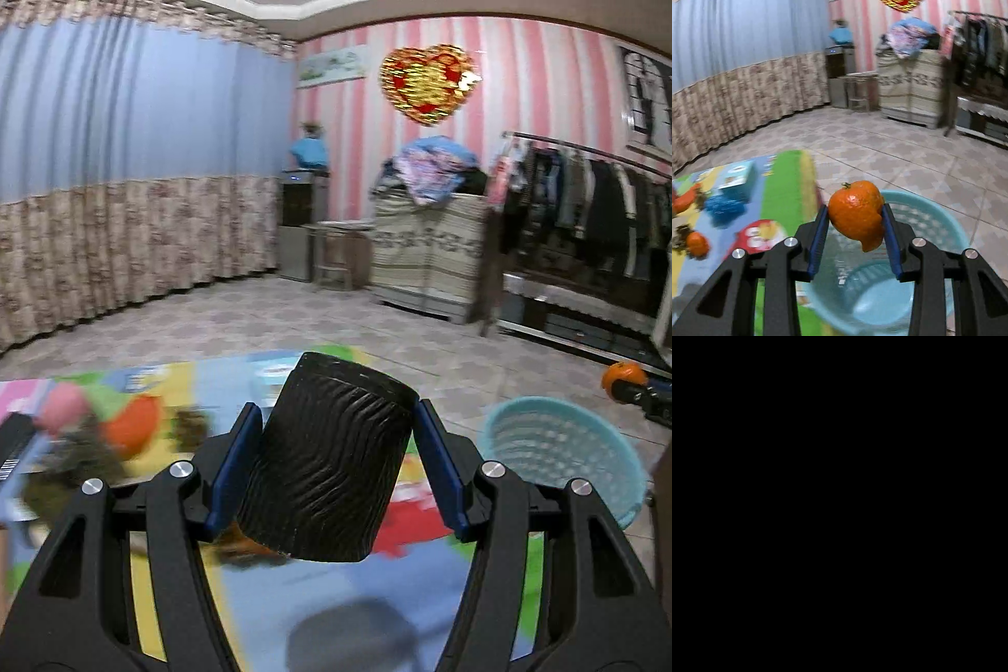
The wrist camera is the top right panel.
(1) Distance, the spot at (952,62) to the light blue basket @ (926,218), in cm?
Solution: 172.8
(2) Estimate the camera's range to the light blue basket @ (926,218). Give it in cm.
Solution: 28.6
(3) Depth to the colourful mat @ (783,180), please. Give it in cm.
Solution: 42.4
